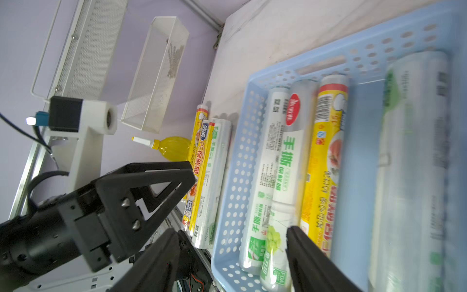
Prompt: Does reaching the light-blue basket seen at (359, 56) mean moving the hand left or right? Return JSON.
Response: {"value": "right"}

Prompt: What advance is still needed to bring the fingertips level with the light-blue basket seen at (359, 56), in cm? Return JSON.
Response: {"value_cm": 16.9}

